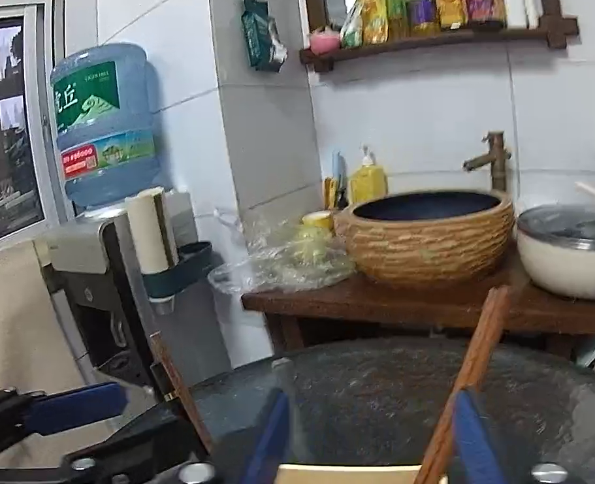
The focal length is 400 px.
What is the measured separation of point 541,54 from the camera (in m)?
0.83

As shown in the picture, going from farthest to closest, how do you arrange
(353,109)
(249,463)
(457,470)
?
(353,109), (457,470), (249,463)

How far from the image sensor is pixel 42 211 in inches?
39.59

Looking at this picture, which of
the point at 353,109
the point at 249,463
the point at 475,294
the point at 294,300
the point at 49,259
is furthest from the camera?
the point at 353,109

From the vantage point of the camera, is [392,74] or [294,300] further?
[392,74]

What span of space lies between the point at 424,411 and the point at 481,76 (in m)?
0.89

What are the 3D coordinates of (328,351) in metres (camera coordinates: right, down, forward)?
(0.048, 0.175, 0.626)

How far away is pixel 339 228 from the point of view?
101.9 cm

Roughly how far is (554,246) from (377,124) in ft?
2.24

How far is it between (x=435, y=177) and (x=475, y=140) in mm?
157

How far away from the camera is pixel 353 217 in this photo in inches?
33.10

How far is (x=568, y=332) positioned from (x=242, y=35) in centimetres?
98.6

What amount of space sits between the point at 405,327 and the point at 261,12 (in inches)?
34.37

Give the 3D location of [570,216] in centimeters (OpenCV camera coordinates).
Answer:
(52.6, -6.5, 65.4)

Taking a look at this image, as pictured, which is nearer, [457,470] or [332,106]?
[457,470]

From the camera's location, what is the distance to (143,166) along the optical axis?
0.94 metres

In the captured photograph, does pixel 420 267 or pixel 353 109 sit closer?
pixel 420 267

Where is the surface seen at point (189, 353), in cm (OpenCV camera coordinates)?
(-29.2, 28.3, 101.0)

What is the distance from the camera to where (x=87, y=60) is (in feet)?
2.56

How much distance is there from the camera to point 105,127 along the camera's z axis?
0.84 m

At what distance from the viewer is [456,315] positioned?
66.7cm

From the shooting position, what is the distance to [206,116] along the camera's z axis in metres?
0.92

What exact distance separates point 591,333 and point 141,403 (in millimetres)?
1051
